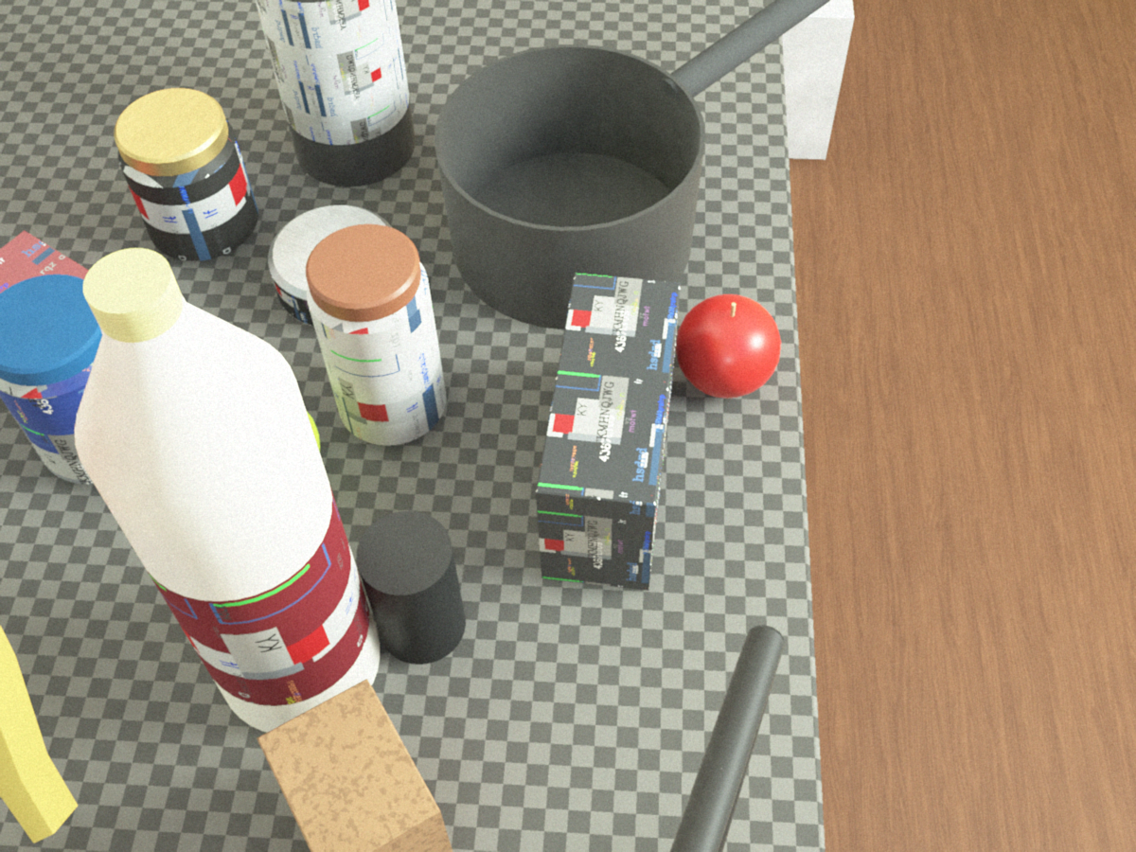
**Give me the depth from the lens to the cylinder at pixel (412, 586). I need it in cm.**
62.2 centimetres.

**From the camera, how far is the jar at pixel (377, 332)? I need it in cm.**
67.6 centimetres.

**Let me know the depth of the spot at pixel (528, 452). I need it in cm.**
76.6 centimetres.

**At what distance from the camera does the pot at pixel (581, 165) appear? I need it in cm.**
90.1 centimetres.

